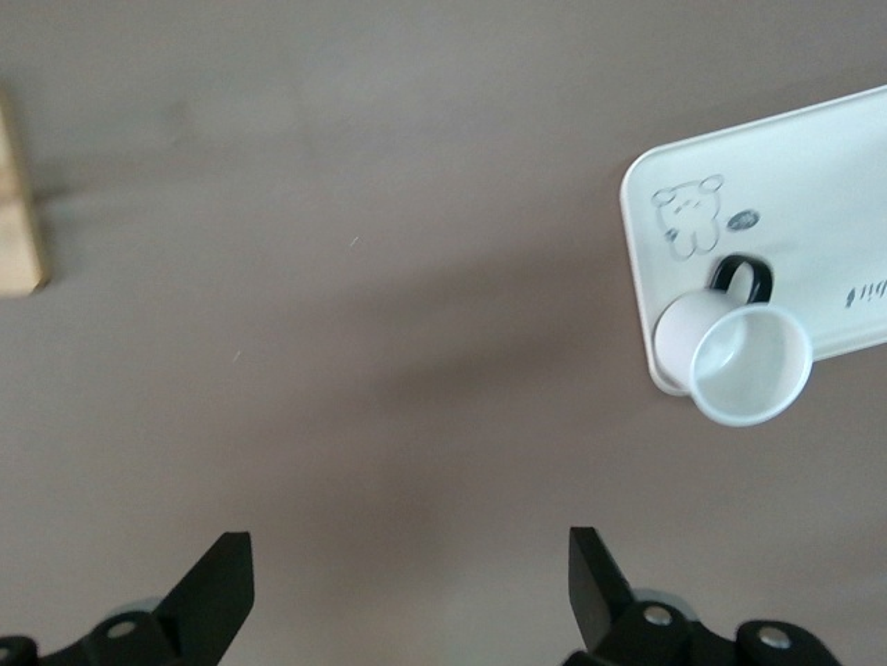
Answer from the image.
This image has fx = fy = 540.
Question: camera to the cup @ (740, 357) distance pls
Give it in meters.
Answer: 0.484 m

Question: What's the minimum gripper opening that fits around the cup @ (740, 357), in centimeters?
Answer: 11.3 cm

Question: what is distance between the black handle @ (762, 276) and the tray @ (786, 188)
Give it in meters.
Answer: 0.107 m

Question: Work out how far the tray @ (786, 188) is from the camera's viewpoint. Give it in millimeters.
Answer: 452 mm

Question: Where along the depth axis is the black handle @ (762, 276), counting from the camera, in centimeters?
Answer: 40.3 cm

